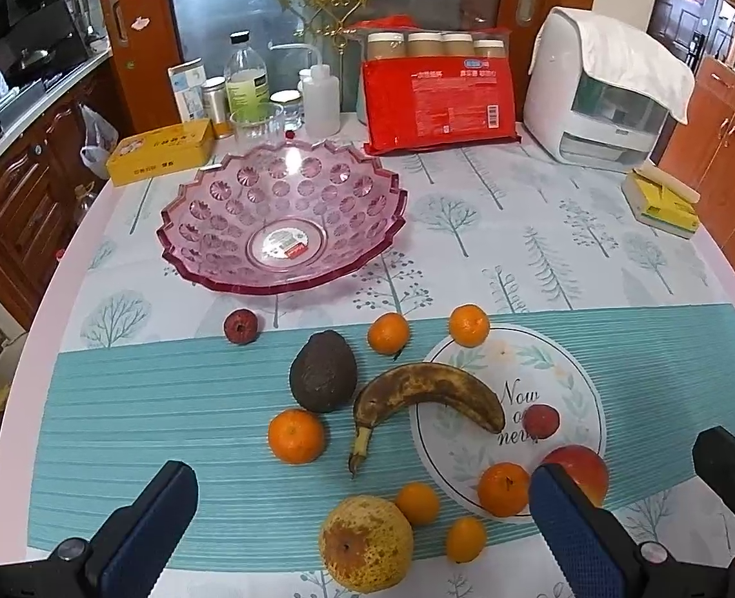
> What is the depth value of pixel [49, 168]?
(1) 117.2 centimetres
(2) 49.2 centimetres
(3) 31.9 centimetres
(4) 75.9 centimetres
1
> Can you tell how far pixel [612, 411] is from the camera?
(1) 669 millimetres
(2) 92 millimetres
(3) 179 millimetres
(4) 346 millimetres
4
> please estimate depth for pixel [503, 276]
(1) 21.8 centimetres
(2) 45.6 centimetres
2
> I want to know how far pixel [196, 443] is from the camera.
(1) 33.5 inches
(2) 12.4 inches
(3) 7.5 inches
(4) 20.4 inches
2
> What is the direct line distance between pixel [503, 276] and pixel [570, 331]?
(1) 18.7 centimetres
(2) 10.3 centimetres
2
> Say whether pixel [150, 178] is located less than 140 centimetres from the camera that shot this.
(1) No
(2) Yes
2
